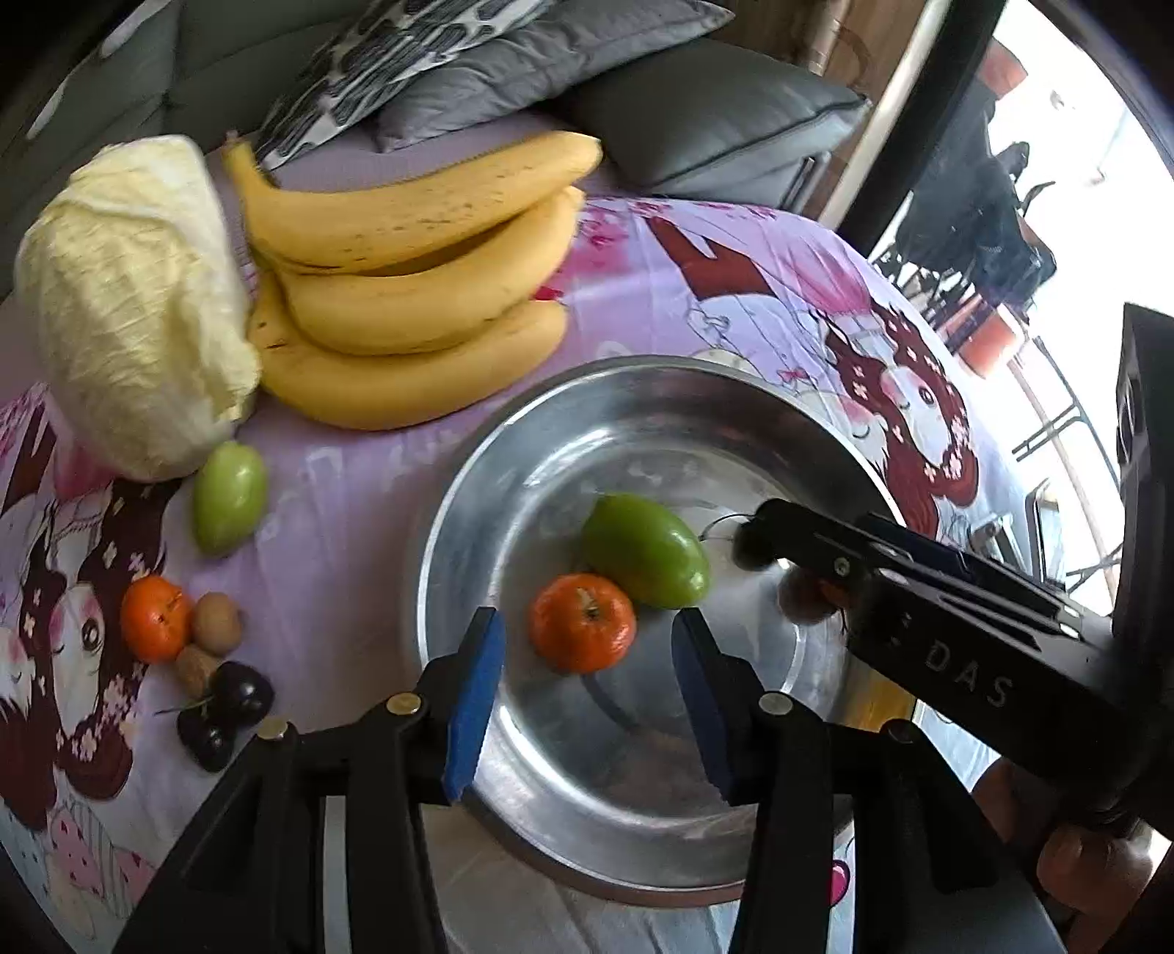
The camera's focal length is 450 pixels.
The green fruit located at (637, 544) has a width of 3 centimetres.
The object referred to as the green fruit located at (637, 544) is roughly 5 centimetres long.
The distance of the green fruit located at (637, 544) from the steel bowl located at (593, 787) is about 10 centimetres.
